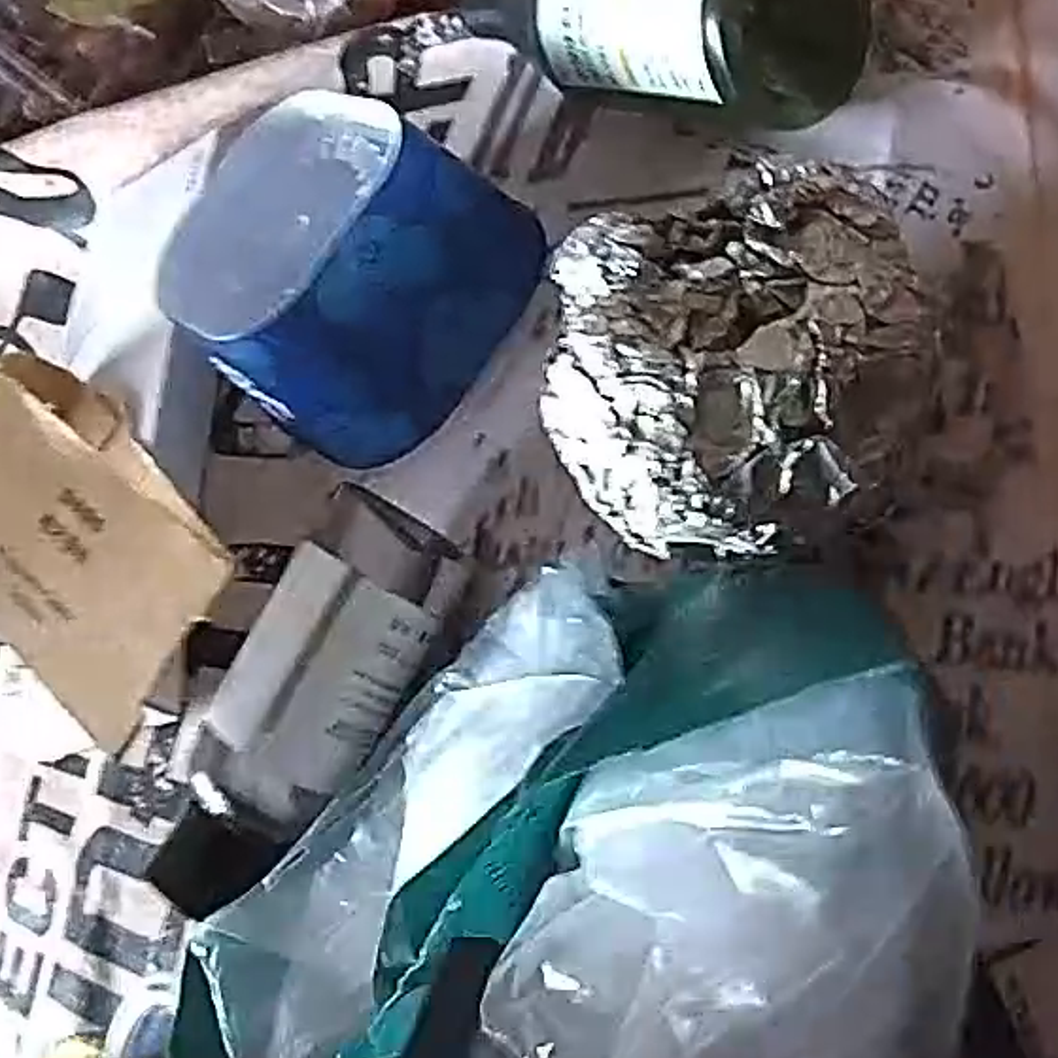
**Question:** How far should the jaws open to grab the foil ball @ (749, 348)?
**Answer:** 5.1 centimeters

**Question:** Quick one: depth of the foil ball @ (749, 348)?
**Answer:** 13.9 centimeters

